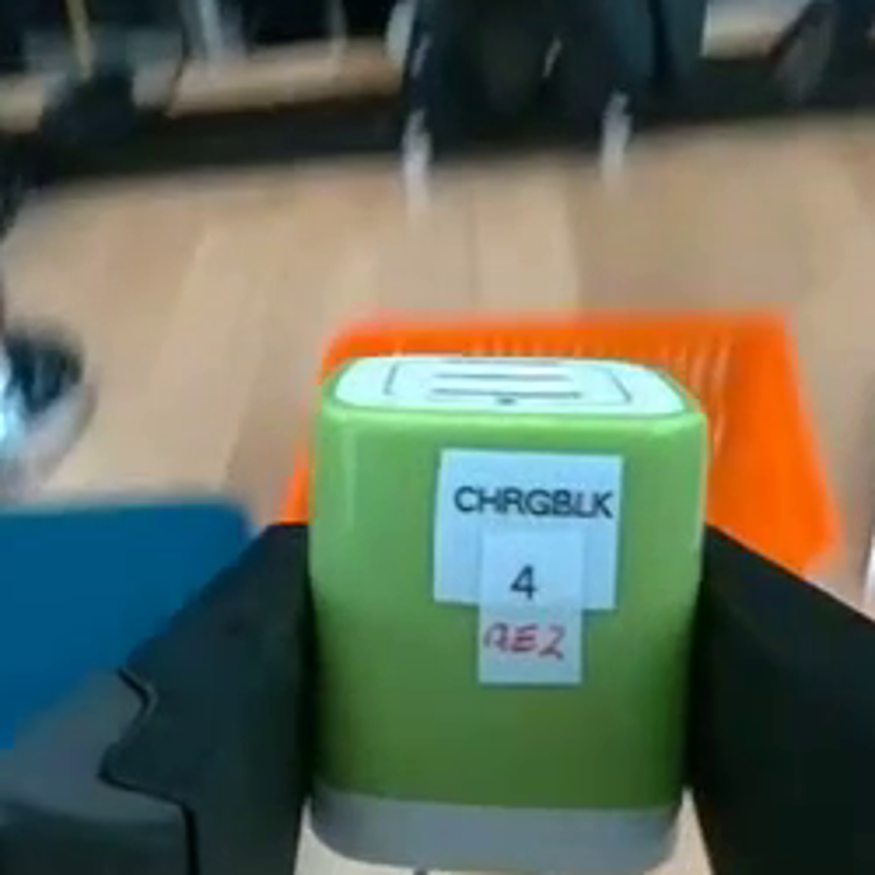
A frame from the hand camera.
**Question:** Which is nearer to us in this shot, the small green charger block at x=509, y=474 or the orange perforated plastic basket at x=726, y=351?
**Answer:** The small green charger block.

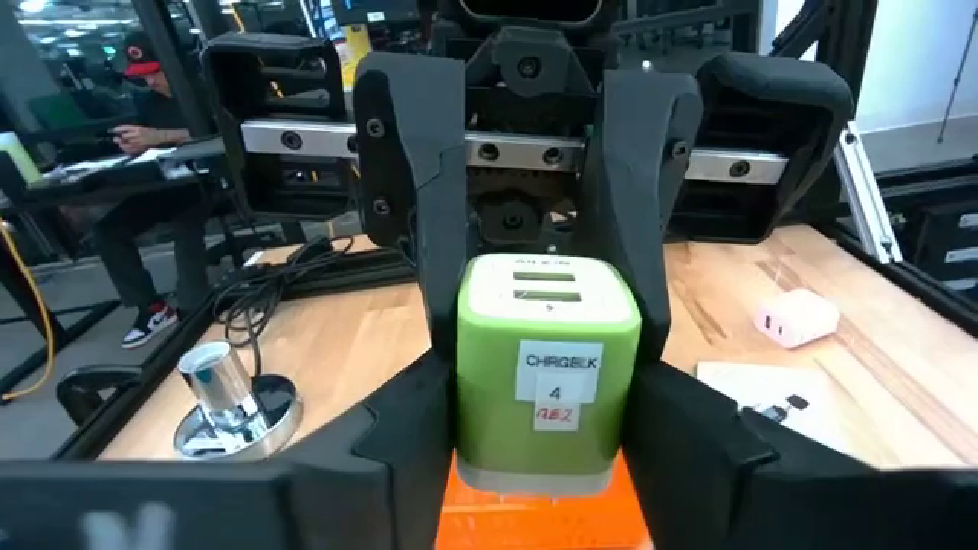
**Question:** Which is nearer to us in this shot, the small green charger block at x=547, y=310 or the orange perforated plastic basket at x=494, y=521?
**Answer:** The small green charger block.

